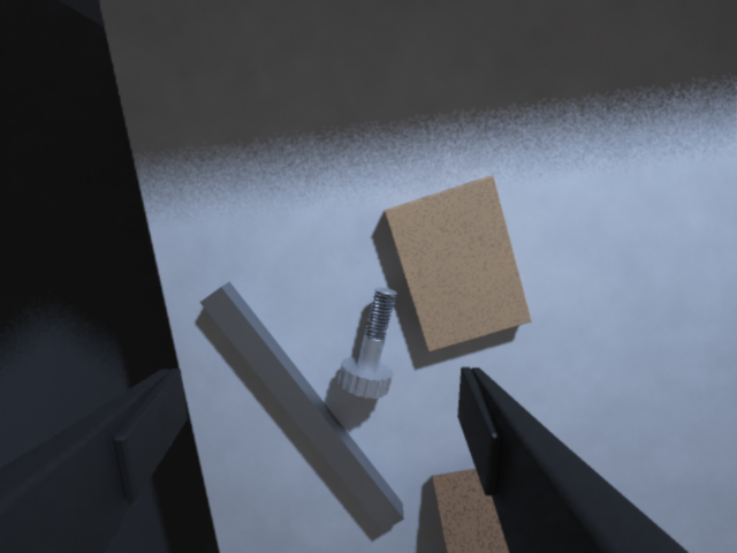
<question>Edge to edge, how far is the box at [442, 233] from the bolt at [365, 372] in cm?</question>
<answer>1.1</answer>
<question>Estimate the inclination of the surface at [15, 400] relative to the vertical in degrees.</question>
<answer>0</answer>
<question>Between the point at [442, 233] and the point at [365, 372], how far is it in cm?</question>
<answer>13.9</answer>
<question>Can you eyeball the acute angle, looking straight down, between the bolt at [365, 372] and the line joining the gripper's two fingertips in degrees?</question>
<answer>77</answer>
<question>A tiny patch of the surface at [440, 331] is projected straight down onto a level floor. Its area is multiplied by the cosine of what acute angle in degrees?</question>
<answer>0</answer>
